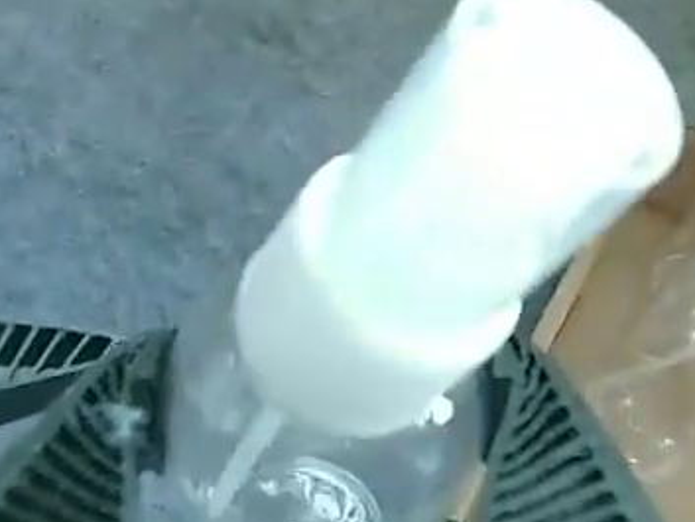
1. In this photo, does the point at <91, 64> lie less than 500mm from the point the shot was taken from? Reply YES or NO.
YES.
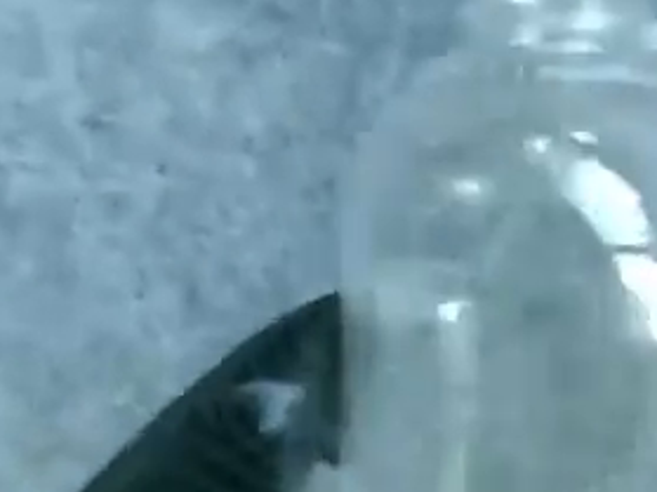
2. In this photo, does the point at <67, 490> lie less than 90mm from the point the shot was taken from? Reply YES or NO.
NO.
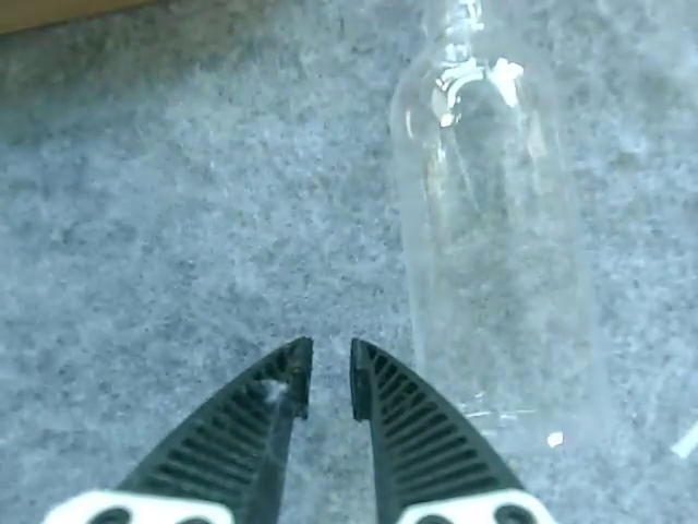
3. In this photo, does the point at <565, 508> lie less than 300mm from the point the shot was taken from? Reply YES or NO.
YES.
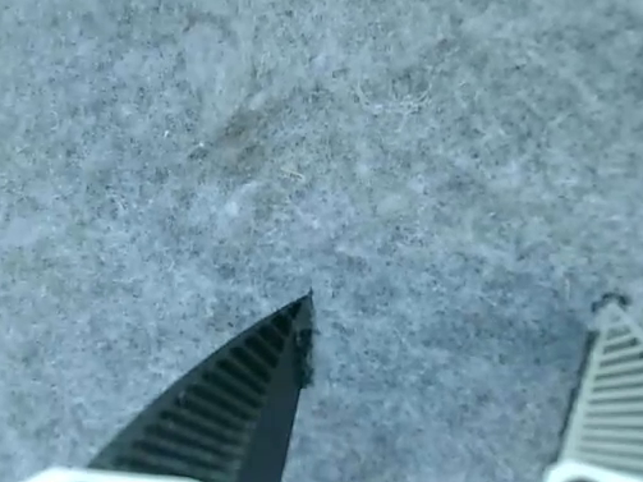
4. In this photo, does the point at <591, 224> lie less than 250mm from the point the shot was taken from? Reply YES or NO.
YES.
